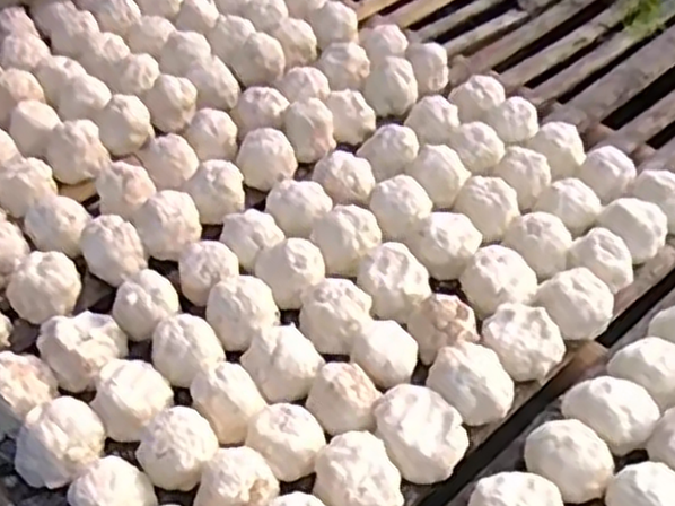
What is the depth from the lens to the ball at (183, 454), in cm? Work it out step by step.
Opposite edges: (199, 413), (153, 485)
Real span parallel to the image plane ~ 7.7 cm
Apparent span = sqrt((199 - 153)**2 + (485 - 413)**2) = 85 px
Focal length ~ 810 px
Depth = focal length * real span / apparent span = 810 * 7.7 / 85 = 73.4 cm
